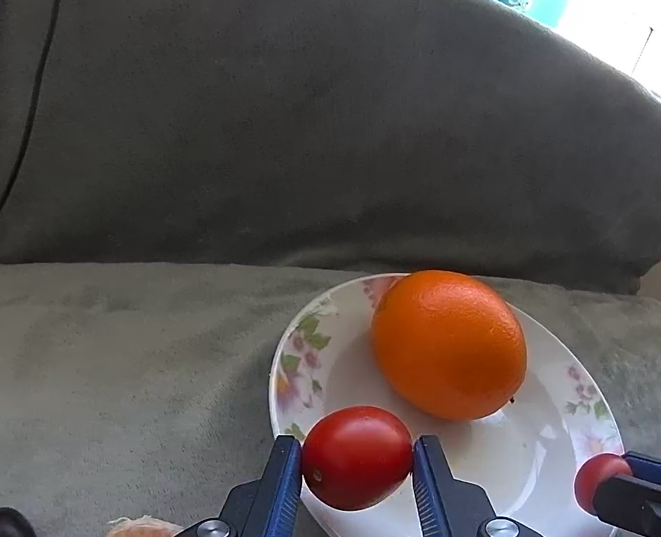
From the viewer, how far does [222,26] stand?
0.194 meters

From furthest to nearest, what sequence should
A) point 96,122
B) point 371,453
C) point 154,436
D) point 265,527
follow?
point 96,122
point 154,436
point 371,453
point 265,527

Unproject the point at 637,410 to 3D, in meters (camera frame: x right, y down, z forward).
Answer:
(0.219, 0.093, 0.242)

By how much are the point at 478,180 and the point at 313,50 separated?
146mm

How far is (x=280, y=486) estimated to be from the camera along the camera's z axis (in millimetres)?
91

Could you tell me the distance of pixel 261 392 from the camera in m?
0.191

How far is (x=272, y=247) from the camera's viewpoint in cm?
29.0

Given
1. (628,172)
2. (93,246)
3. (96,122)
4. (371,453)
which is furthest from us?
(628,172)

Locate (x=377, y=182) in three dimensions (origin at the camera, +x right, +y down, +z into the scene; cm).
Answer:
(3.0, -5.6, 27.7)

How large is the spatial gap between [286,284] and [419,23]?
0.557 feet

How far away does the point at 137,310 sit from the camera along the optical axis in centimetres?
21.3

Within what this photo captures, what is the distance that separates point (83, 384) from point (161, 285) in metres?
0.075

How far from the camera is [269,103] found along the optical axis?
0.228 m

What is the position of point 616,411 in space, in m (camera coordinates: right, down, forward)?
(0.194, 0.090, 0.236)

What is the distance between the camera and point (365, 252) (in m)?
0.309

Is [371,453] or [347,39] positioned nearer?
[371,453]

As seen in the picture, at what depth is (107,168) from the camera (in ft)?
0.736

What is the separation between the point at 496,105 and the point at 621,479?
229 millimetres

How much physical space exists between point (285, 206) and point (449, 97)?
12.3 cm

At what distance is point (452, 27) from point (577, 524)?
265mm

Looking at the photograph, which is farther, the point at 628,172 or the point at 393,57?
the point at 628,172

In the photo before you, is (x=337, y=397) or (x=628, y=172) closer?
(x=337, y=397)

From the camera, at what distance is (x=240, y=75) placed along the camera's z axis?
0.213m
